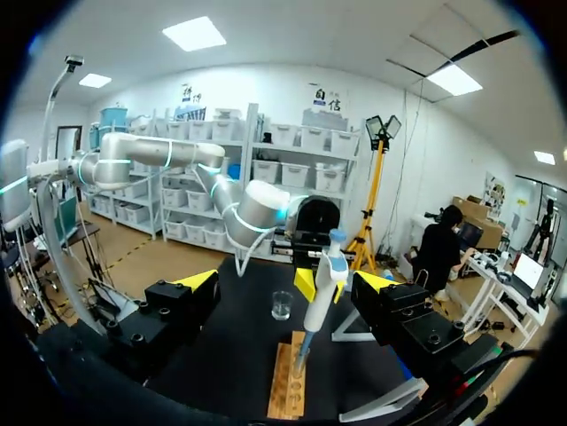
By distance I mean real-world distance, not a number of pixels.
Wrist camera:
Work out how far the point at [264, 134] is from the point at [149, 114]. Approx. 2.26 m
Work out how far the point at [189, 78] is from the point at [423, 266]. Approx. 3.87 m
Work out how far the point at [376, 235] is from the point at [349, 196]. Approx. 1.03 m
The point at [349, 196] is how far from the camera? Approx. 1.94 m
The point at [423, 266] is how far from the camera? Approx. 1.29 m
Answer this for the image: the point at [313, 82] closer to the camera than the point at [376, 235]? Yes
